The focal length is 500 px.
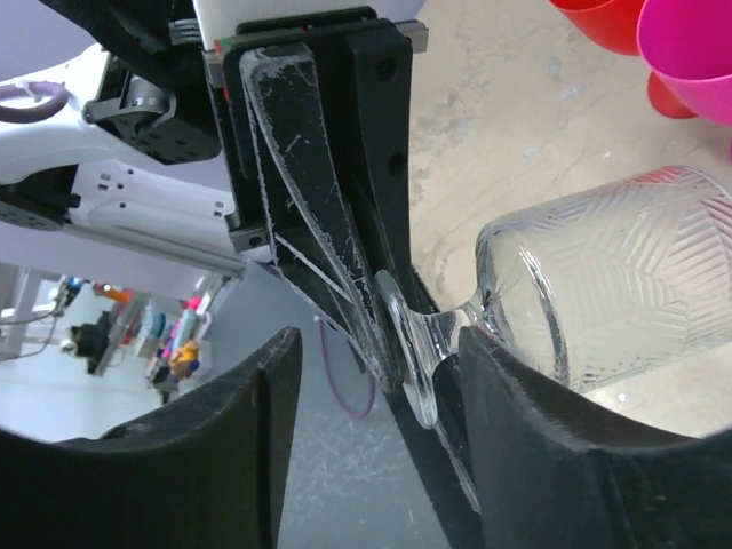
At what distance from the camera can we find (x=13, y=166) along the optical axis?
1.245 ft

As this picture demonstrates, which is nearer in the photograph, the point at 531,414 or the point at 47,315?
the point at 531,414

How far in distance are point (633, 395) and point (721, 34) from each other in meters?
0.248

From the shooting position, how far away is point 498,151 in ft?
1.743

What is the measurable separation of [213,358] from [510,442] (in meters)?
0.908

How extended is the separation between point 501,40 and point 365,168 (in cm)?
48.3

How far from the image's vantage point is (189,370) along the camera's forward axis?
90.9 centimetres

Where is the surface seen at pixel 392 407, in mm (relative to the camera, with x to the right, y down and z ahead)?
(30, 148, 549)

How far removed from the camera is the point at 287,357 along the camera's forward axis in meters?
0.119

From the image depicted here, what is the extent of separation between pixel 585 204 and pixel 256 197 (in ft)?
0.424

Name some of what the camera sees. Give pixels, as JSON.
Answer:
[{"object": "wine glass", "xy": [623, 275]}]

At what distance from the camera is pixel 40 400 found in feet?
8.108

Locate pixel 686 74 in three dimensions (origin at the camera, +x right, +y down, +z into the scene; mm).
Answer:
(178, -111, 267)

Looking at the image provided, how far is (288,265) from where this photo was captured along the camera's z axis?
0.220m

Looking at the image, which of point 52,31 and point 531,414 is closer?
point 531,414

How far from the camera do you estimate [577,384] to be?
0.489 ft

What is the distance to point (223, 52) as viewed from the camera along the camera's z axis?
0.155 m
